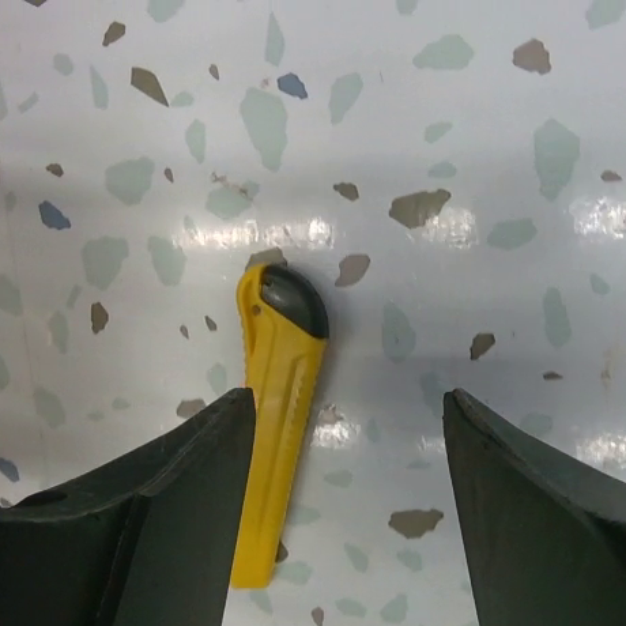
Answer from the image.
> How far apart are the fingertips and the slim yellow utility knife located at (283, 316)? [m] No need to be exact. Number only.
0.04
